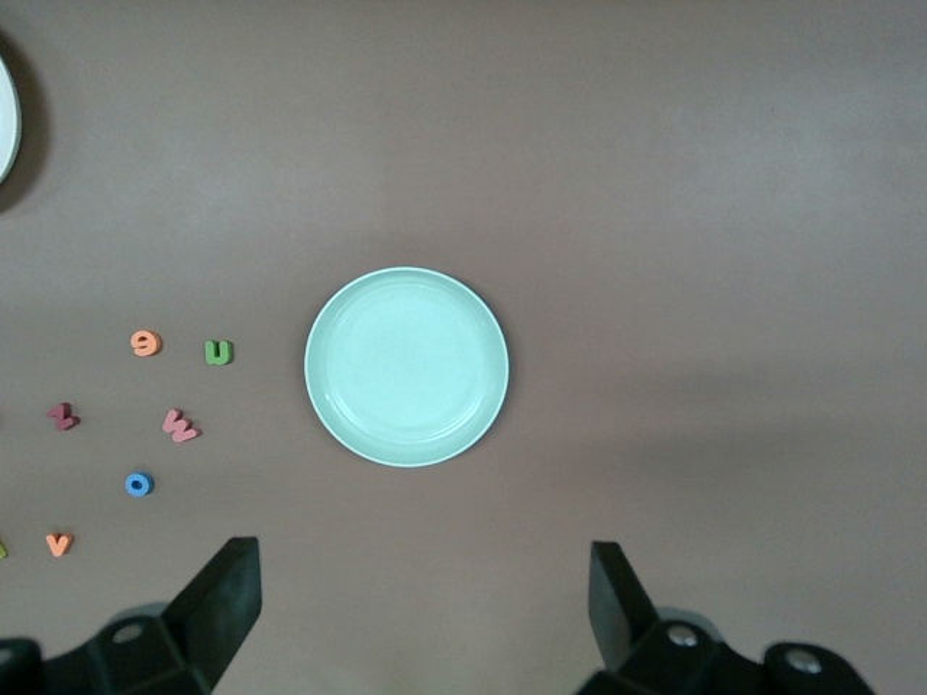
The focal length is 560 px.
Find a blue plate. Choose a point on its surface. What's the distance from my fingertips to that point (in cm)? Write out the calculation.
Where the fingertips would meet: pixel (430, 553), depth ≈ 16.4 cm
Blue plate: pixel (407, 355), depth ≈ 56.6 cm
Ahead = object depth - fingertip depth = 56.6 - 16.4 = 40.2 cm
Right of the fingertips ≈ -4.9 cm
Down from the fingertips ≈ -5.4 cm
Distance = √(ahead² + right² + down²) = √(40.2² + (-4.9)² + (-5.4)²) = 40.9 cm
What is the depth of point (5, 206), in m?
0.546
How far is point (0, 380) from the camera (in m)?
0.574
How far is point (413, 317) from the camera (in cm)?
56.0
